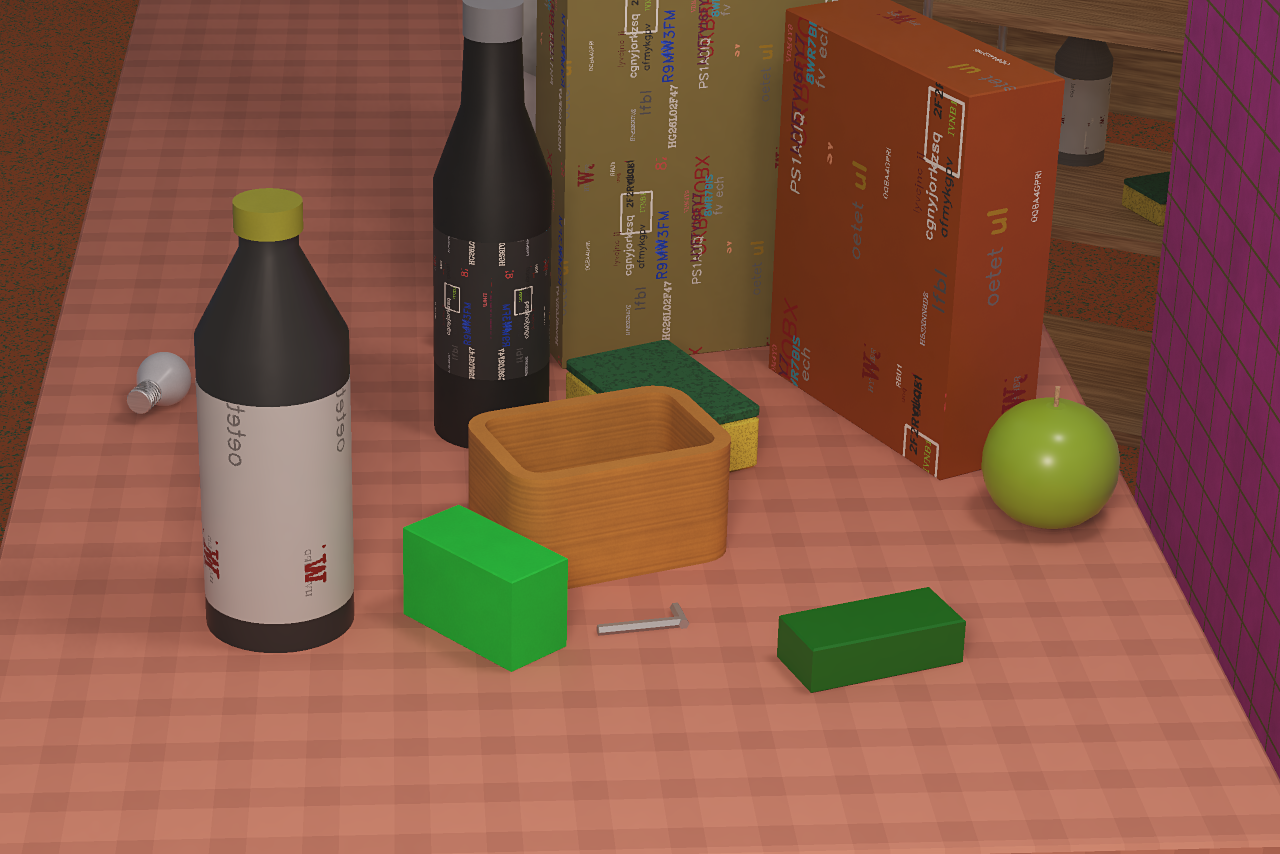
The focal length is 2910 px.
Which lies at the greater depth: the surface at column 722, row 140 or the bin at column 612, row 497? The surface at column 722, row 140.
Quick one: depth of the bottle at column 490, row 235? 1.45 metres.
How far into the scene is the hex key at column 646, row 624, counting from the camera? 1.33 metres.
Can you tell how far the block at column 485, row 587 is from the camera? 1.29 metres.
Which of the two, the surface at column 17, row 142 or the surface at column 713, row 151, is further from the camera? The surface at column 17, row 142.
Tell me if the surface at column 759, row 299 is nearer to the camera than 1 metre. No.
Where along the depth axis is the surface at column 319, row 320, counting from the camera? 1.26 metres.
